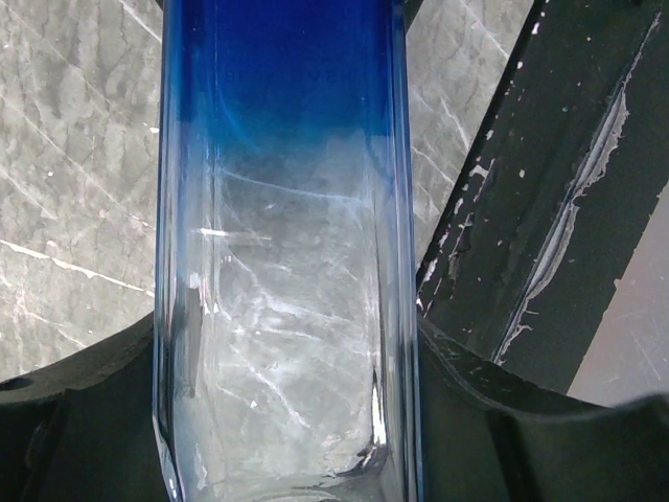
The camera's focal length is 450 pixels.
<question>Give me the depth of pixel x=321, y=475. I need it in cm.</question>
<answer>The estimated depth of pixel x=321, y=475 from the camera is 10.5 centimeters.</answer>
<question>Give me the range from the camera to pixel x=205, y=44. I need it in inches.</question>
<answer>Pixel x=205, y=44 sits 4.4 inches from the camera.</answer>
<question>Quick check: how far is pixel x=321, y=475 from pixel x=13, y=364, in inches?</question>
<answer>A straight line from pixel x=321, y=475 to pixel x=13, y=364 would be 8.7 inches long.</answer>
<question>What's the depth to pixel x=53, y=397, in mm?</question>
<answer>The estimated depth of pixel x=53, y=397 from the camera is 64 millimeters.</answer>
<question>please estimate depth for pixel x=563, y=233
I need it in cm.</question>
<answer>The distance between the lens and pixel x=563, y=233 is 27.0 centimeters.</answer>
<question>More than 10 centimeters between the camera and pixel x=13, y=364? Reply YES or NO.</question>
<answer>YES</answer>
